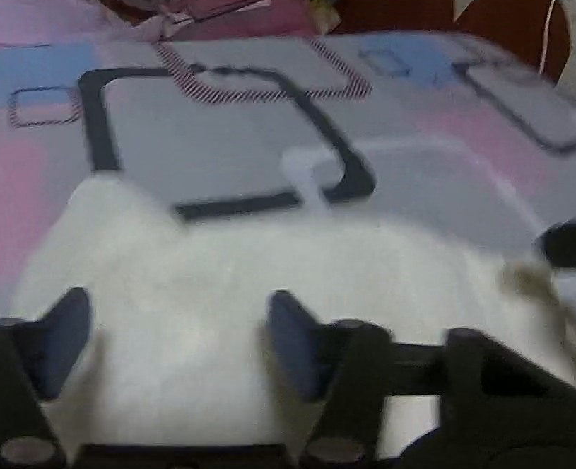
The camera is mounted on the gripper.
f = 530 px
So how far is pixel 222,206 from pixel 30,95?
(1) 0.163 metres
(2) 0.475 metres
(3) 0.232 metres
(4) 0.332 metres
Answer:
3
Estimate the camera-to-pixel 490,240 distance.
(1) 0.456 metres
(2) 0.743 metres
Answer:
1
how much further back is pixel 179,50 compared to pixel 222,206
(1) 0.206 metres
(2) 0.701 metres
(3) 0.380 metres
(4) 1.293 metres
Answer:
1
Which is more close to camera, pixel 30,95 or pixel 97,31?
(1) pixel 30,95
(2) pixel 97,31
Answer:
1
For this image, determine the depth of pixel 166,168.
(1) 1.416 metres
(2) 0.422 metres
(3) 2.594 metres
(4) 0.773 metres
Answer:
2
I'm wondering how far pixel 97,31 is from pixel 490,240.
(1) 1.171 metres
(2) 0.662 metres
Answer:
2
